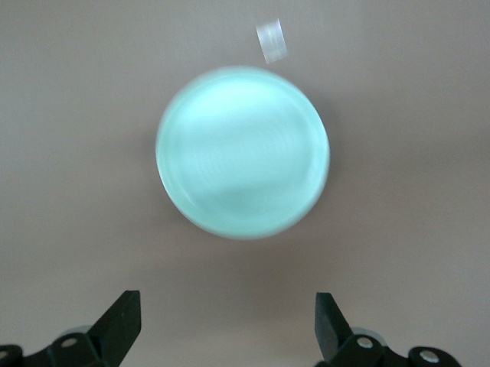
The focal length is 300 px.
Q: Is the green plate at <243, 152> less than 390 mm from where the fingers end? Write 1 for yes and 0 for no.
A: 1
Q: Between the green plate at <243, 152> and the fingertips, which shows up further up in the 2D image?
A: the green plate at <243, 152>
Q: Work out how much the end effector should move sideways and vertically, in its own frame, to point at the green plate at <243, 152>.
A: right by 6 mm, up by 85 mm
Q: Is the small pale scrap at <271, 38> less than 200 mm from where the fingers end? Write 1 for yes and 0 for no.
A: 0
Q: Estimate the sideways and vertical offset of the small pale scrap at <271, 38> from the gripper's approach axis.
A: right by 34 mm, up by 196 mm
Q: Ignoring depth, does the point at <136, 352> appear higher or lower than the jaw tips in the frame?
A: lower
